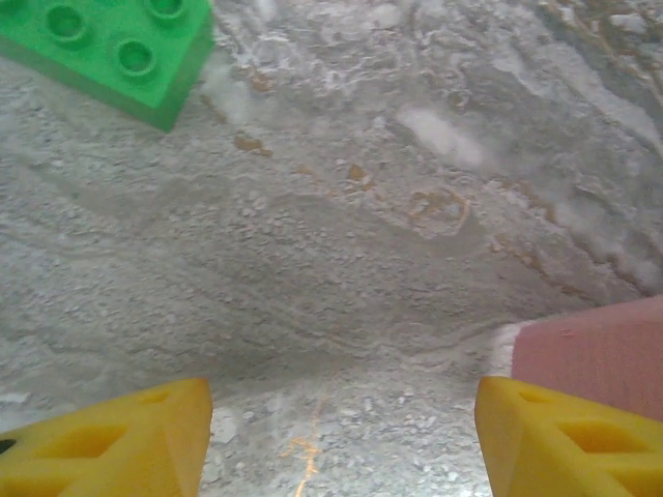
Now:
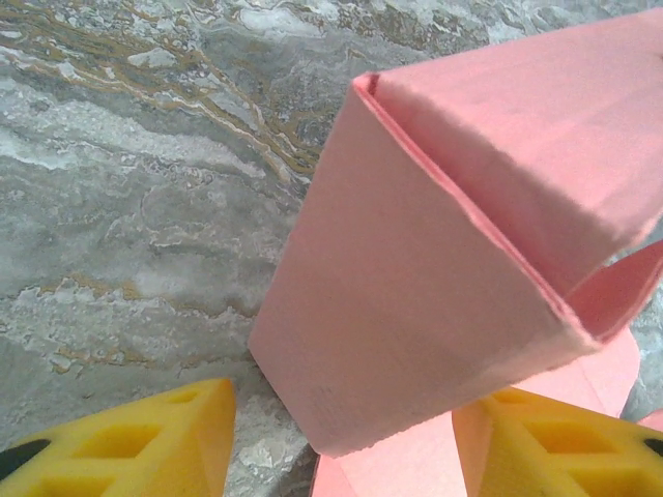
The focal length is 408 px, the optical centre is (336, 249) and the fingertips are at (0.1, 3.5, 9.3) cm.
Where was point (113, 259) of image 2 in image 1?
[548, 183]
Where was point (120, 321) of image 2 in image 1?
[537, 234]
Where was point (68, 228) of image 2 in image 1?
[530, 146]
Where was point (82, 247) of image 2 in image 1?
[533, 165]
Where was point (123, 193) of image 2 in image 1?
[570, 133]
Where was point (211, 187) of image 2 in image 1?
[631, 156]
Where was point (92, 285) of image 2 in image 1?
[531, 197]
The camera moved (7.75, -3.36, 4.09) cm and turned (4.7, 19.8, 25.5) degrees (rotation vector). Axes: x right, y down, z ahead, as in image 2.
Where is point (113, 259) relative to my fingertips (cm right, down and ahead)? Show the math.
In image 1: (548, 183)
Lens distortion: small
Without the rotation = (548, 183) rotated by (-4.7, -19.8, -25.5) degrees = (358, 174)
Parallax in x = 358 - 113 = 245 px
Pixels from centre = 358 - 336 = 22 px
Depth = (focal length * move right - pixels from centre * move ahead) / parallax = (408 * 7.75 - 22 * 4.09) / 245 = (3162 - 89.98) / 245 = 3072.02 / 245 = 12.5 cm
Right of the camera = (x - centre x) * depth / focal length = (113 - 336) * 12.5 / 408 = -6.8 cm
Down from the camera = (y - centre y) * depth / focal length = (259 - 249) * 12.5 / 408 = 0.3 cm
Offset = (right, down, depth) - fingertips = (-6.8, 0.3, 12.5) - (0.1, 3.5, 9.3) = (-6.9, -3.2, 3.2) cm
Between the fingers? no
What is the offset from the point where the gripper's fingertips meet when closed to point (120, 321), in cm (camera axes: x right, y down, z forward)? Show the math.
In image 1: (537, 234)
Lens distortion: small
Without the rotation = (537, 234) rotated by (-4.7, -19.8, -25.5) degrees = (370, 219)
Parallax in x = 370 - 120 = 250 px
Pixels from centre = 370 - 336 = 34 px
Depth = (focal length * move right - pixels from centre * move ahead) / parallax = (408 * 7.75 - 34 * 4.09) / 250 = (3162 - 139.06) / 250 = 3022.94 / 250 = 12.1 cm
Right of the camera = (x - centre x) * depth / focal length = (120 - 336) * 12.1 / 408 = -6.4 cm
Down from the camera = (y - centre y) * depth / focal length = (321 - 249) * 12.1 / 408 = 2.1 cm
Offset = (right, down, depth) - fingertips = (-6.4, 2.1, 12.1) - (0.1, 3.5, 9.3) = (-6.5, -1.4, 2.8) cm
Between the fingers? no
